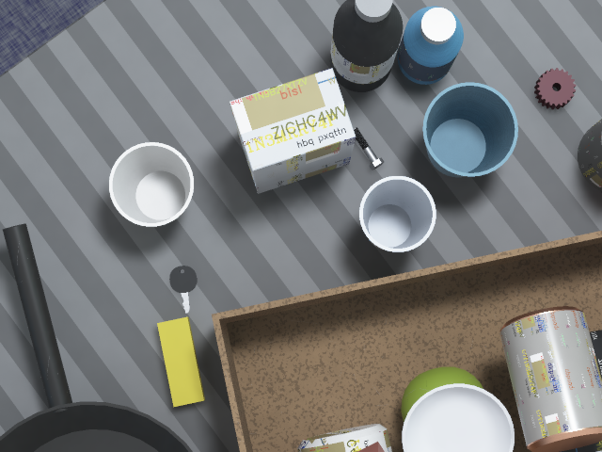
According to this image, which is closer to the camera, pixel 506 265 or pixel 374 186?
pixel 374 186

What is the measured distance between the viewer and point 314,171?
129.6 centimetres

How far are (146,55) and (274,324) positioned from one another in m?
0.286

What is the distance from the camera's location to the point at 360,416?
1296 millimetres

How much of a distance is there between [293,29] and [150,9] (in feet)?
0.460

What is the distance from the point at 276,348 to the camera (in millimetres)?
1303

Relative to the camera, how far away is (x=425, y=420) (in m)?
1.216

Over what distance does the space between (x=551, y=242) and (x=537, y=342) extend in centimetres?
9.3

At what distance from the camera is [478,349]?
51.29 inches

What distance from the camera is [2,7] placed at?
206.7cm

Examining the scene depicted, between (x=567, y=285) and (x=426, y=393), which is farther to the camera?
(x=567, y=285)

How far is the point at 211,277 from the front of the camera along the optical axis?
4.305 ft

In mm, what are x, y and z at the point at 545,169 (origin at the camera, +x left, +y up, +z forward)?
(-233, 54, 1323)

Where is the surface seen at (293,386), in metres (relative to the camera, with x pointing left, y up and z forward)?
(0.007, -0.150, 1.299)

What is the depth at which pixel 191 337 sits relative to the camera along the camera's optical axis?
1.289 metres

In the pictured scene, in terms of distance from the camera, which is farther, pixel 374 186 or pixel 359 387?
pixel 359 387

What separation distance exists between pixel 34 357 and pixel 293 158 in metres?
0.332
